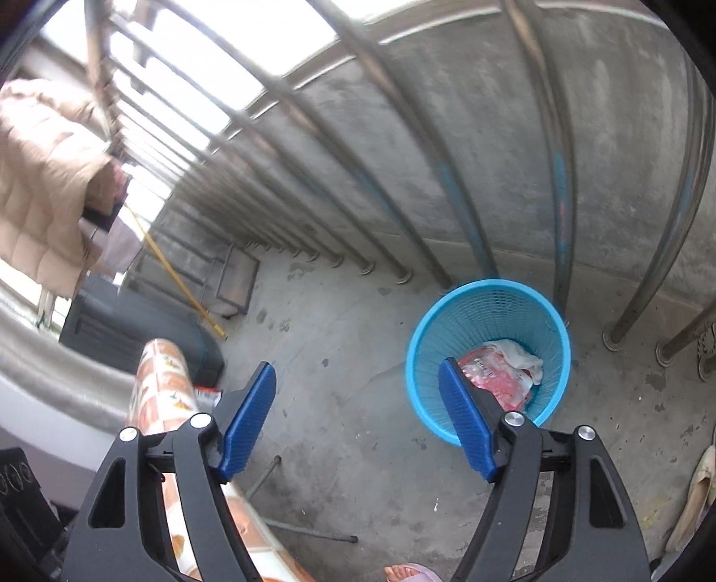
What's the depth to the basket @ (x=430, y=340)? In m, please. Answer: Its depth is about 0.441 m.
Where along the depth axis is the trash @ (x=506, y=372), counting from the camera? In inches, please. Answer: Looks like 16.5 in.
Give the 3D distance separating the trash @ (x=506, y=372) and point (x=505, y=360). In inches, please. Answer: approx 1.2 in
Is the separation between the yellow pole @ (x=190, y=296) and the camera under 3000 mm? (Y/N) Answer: Y
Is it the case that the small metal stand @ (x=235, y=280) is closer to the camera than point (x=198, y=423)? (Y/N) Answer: N
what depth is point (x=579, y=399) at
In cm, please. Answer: The depth is 36.8 cm.
